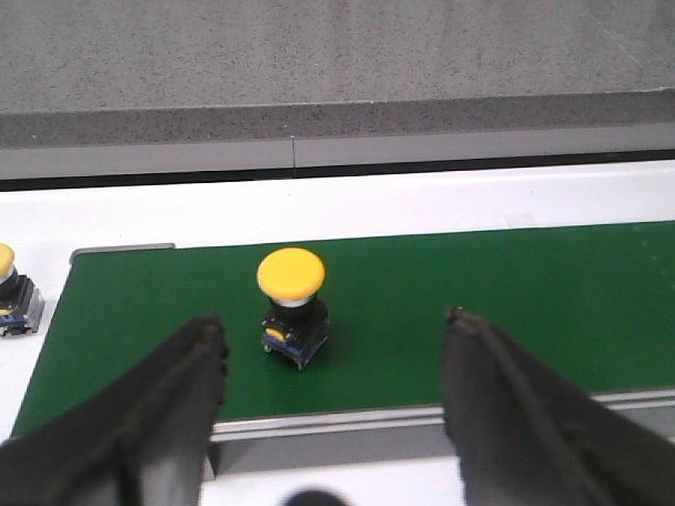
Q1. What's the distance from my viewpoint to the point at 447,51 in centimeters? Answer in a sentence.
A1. The distance between the lens and the point at 447,51 is 60.0 centimeters.

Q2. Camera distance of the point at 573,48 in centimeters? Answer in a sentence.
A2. Relative to the camera, the point at 573,48 sits at a depth of 60.6 centimeters.

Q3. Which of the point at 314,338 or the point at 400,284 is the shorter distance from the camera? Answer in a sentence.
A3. Between the point at 314,338 and the point at 400,284, the one closer to the camera is the point at 314,338.

